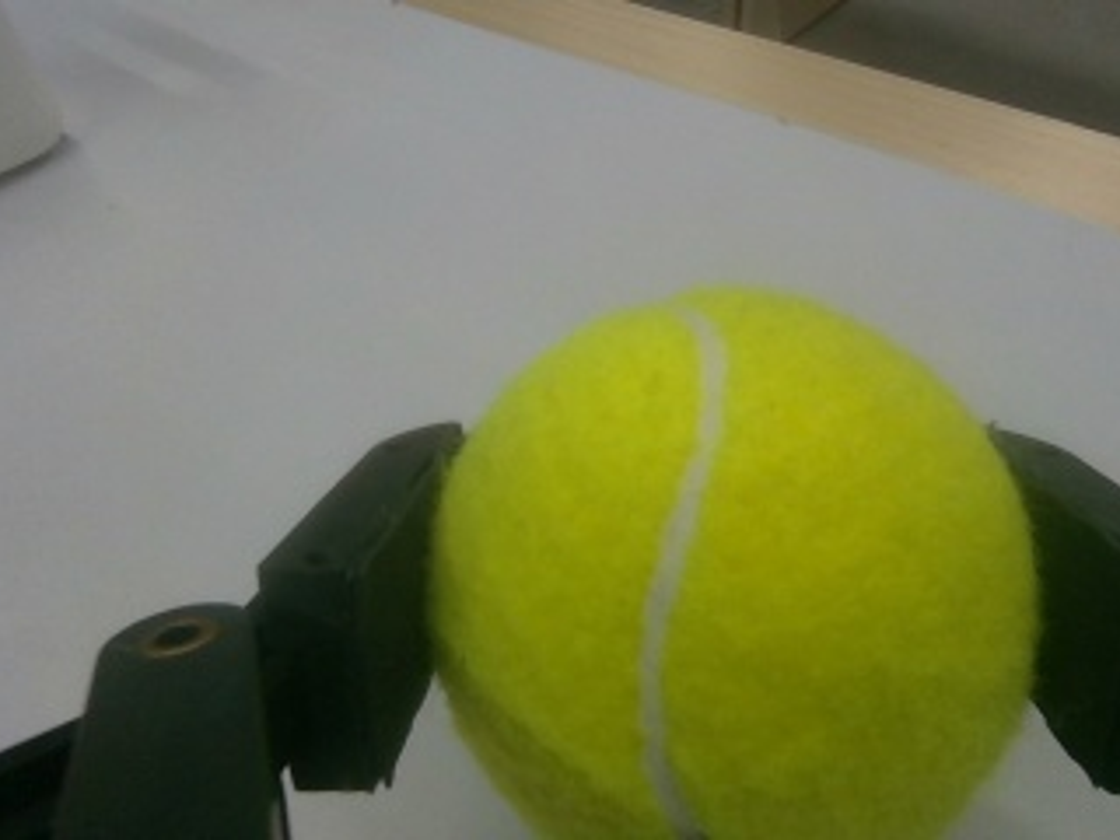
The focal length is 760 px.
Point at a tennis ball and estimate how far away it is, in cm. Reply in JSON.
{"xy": [733, 593], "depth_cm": 6.5}
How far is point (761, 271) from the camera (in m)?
0.222
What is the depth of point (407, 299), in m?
0.217
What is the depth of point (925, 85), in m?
0.328
